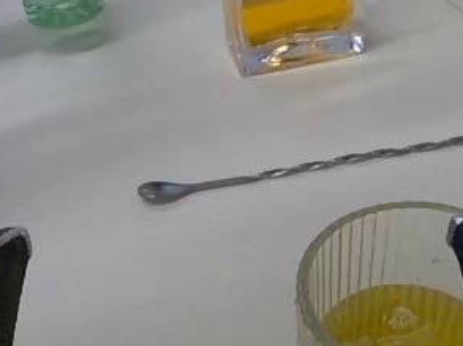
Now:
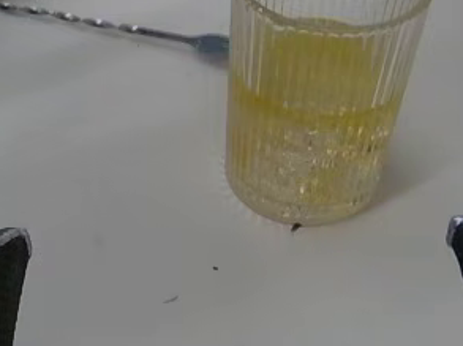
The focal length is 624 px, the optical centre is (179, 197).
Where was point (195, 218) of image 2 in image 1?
out of view
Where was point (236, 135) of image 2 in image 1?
out of view
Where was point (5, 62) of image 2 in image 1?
[105, 242]
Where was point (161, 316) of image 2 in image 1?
out of view
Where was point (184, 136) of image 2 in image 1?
out of view
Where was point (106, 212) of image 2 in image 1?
out of view
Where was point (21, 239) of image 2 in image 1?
on the gripper
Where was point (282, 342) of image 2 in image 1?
out of view
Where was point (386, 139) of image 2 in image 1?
out of view
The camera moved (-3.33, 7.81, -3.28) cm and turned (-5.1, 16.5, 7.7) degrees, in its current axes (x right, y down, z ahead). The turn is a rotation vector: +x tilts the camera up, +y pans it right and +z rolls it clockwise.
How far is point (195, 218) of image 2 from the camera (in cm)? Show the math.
Same point in image 1: out of view, so can't triangulate
Depth by eye ≈ 25.4 cm
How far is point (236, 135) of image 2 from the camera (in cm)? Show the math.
Same point in image 1: out of view, so can't triangulate
Depth by eye ≈ 25.1 cm
